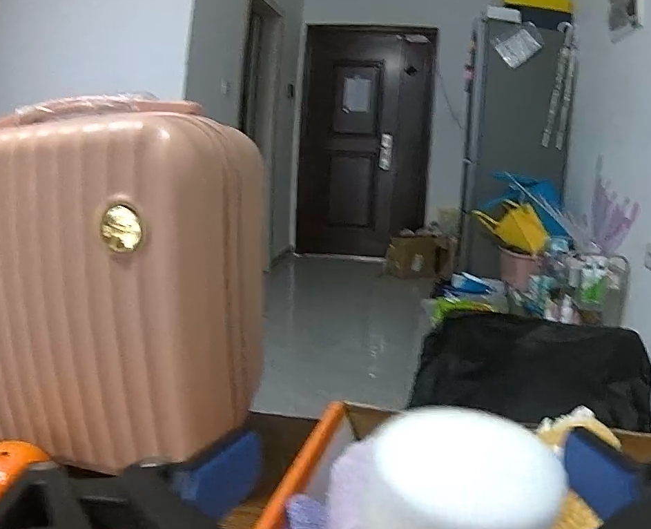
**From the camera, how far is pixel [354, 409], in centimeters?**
Approximately 30.0 centimeters

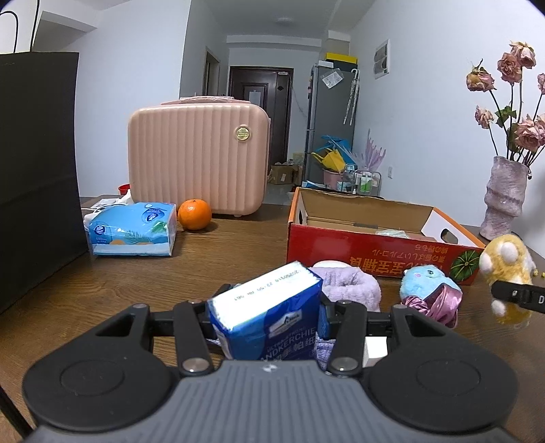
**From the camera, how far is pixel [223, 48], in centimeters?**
Approximately 356.9 centimeters

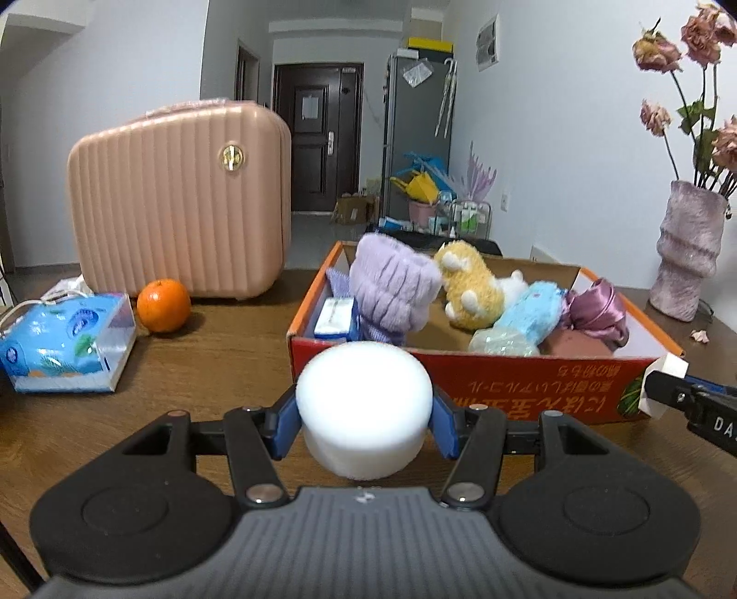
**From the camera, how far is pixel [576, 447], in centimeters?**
Approximately 8.1 centimeters

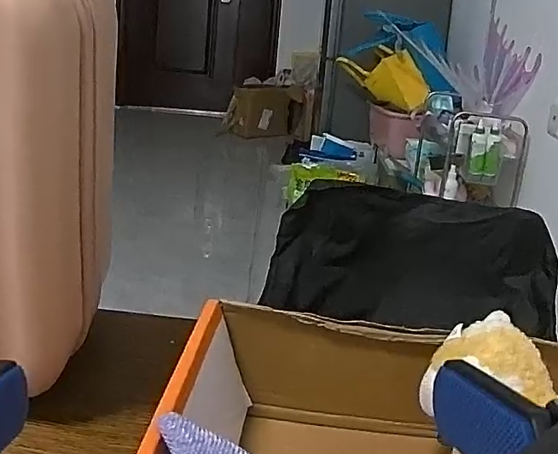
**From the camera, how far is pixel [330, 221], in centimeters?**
Approximately 109.9 centimeters

